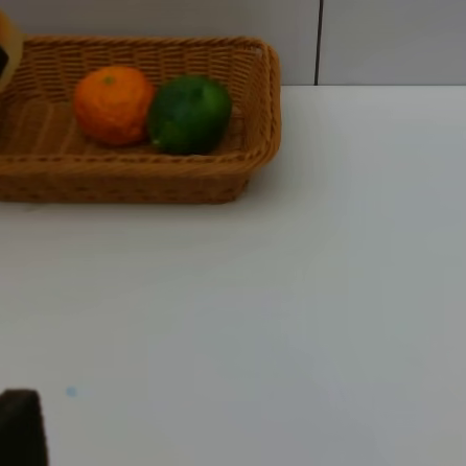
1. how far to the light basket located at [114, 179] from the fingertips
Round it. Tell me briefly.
42 cm in a straight line.
